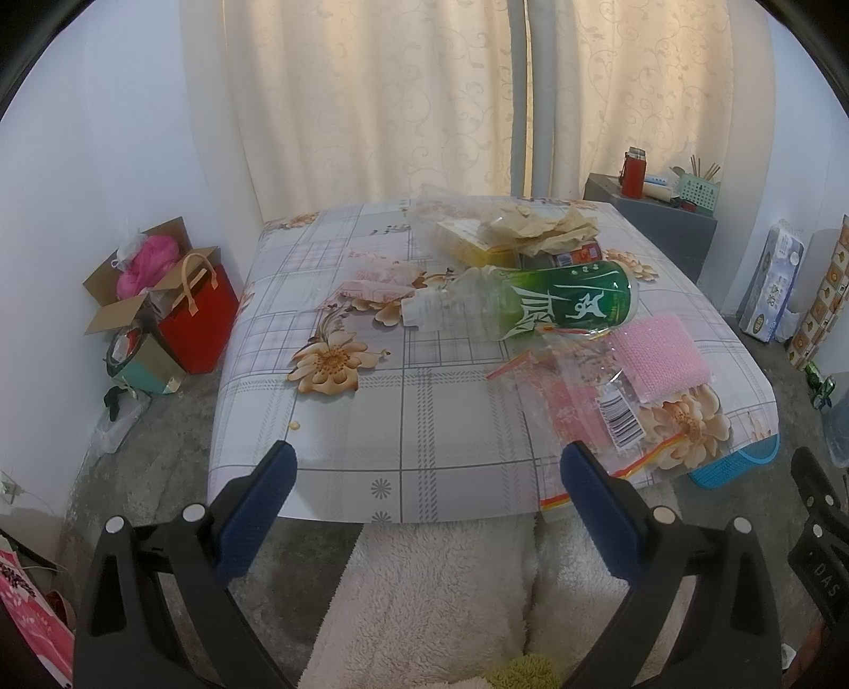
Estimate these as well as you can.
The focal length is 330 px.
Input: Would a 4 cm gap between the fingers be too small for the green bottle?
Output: Yes.
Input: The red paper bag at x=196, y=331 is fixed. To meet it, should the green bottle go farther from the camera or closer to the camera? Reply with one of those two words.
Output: Farther.
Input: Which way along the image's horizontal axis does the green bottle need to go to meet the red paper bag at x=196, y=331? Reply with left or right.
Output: Left.
